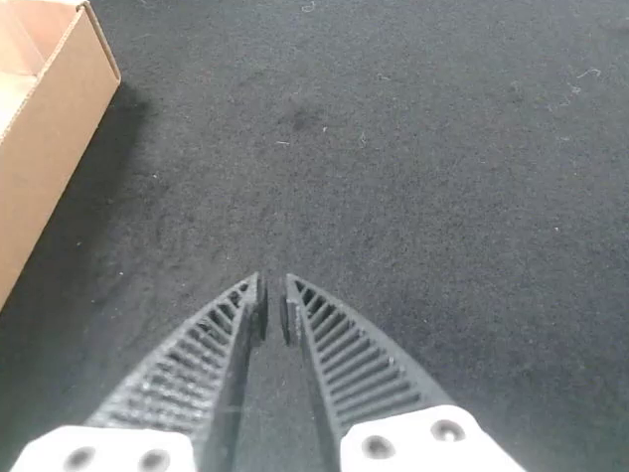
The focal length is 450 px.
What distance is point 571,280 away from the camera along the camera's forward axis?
0.668 feet

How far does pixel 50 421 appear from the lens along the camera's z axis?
176mm

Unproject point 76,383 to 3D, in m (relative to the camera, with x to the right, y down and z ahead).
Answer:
(-0.097, 0.060, 0.183)

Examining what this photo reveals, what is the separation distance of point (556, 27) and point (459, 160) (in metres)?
0.132

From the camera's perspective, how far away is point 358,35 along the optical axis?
0.285 metres

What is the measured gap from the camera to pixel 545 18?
0.292 meters

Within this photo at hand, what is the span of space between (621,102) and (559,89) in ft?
0.112

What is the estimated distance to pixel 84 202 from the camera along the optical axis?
22.5 cm

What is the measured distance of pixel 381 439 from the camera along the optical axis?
0.076 metres

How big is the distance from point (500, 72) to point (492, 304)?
14.8 cm

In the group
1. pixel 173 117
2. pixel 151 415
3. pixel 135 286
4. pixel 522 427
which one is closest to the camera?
pixel 151 415

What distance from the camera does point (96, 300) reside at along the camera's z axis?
0.200m

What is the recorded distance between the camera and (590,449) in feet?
0.559

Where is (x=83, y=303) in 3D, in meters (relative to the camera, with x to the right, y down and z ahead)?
(-0.102, 0.030, 0.199)

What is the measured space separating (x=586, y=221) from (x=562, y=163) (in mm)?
35

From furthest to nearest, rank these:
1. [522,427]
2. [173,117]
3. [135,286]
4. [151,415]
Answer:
1. [173,117]
2. [135,286]
3. [522,427]
4. [151,415]

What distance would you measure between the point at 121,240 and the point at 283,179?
8.4 centimetres

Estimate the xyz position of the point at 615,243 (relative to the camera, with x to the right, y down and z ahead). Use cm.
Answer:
(14.0, 0.4, 21.3)

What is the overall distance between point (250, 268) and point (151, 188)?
0.070m

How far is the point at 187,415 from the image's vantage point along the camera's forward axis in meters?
0.084

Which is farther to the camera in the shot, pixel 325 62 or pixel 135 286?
pixel 325 62

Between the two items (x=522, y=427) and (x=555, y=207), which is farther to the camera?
(x=555, y=207)

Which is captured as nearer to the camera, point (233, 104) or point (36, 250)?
point (36, 250)
